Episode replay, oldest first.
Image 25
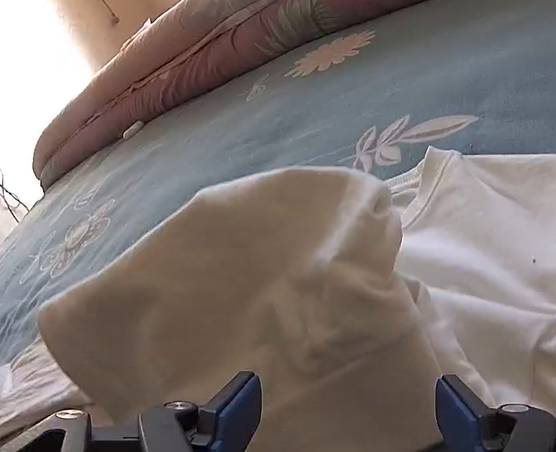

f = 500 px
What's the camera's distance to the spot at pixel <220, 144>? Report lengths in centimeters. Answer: 66.9 centimeters, roughly.
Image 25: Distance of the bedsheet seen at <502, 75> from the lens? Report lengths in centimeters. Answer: Its depth is about 39.4 centimeters.
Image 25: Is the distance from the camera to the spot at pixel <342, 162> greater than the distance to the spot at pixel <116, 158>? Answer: no
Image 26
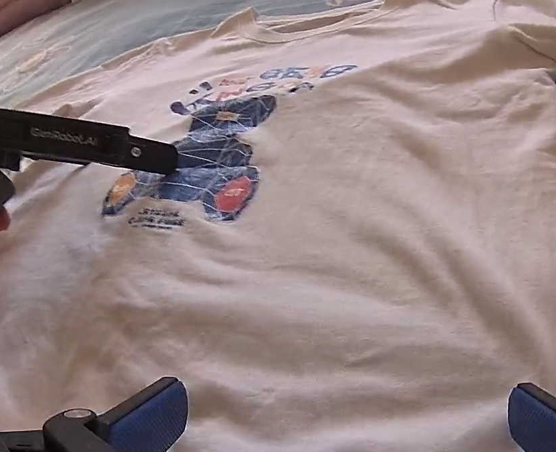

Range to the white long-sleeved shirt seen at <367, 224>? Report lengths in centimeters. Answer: It's roughly 21.6 centimeters from the lens.
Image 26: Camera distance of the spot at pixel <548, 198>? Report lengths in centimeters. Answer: It's about 19.7 centimeters away.
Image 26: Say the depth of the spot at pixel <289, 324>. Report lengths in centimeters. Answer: The depth is 19.1 centimeters.
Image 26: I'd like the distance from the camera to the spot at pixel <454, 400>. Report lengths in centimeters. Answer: Around 14.8 centimeters.
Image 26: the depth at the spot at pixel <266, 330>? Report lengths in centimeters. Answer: 19.4 centimeters from the camera.
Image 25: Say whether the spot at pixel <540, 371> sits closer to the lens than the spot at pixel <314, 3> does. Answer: yes
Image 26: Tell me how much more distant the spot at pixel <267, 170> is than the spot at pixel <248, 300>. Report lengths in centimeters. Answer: By about 6.4 centimeters.
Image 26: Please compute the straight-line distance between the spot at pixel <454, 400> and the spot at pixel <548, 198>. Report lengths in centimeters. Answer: ~10.5 centimeters
